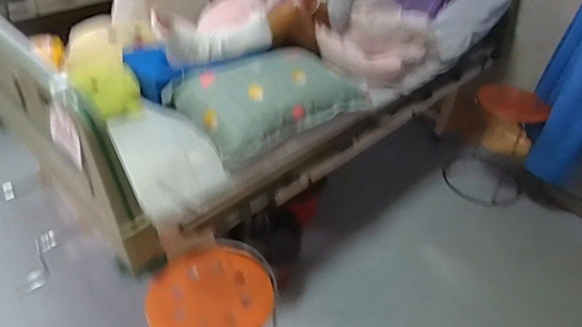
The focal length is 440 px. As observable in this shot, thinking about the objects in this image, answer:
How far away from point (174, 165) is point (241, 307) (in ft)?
1.244

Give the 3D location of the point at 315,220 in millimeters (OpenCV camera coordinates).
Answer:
(93, 220, 1685)

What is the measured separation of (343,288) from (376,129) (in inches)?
23.75

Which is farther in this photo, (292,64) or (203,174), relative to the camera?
(292,64)

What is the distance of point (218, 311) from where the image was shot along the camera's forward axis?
100.9 cm

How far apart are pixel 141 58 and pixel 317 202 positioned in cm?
81.9

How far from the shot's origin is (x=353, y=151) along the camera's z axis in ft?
5.215

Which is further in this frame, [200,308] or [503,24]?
[503,24]

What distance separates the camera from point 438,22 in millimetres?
1936

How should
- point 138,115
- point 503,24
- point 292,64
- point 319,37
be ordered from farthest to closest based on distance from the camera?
1. point 503,24
2. point 319,37
3. point 292,64
4. point 138,115

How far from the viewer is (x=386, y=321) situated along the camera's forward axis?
58.32 inches

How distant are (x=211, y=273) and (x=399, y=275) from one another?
2.334ft

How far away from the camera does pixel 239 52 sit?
1.358 metres

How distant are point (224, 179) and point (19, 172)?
4.654 ft

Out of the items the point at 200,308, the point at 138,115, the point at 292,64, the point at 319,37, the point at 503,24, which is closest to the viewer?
the point at 200,308

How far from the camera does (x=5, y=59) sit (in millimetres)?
1003

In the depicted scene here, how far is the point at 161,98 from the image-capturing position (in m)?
1.265

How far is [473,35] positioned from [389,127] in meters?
0.623

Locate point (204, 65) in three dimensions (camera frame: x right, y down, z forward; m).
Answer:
(-0.252, -0.285, 1.267)

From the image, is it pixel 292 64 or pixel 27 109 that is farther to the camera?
pixel 292 64

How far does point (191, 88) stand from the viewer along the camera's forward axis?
1260 mm

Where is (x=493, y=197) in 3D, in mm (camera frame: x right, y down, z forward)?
(996, 166, 2137)

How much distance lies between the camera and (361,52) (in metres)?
1.558
